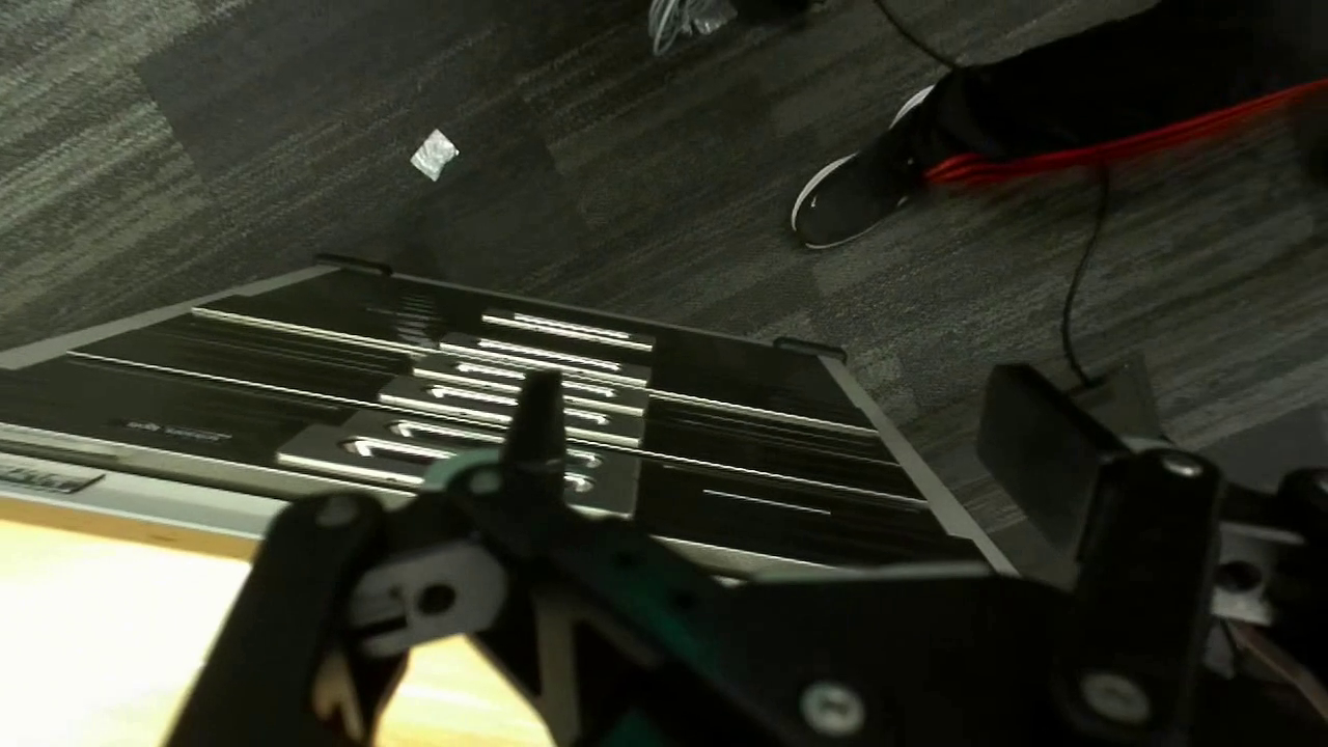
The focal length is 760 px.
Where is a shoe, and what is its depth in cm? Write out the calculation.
Position in the image: (864, 185)
Edges: (795, 230), (902, 164)
Size in pixels = √((902 − 795)² + (230 − 164)²) = 126 px
Real size ≈ 18.8 cm
Distance from the camera = focal length × real size ÷ size in pixels = 760 × 18.8 ÷ 126 = 113.4 cm
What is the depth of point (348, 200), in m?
1.223
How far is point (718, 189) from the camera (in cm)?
120.6
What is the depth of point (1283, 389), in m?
1.279
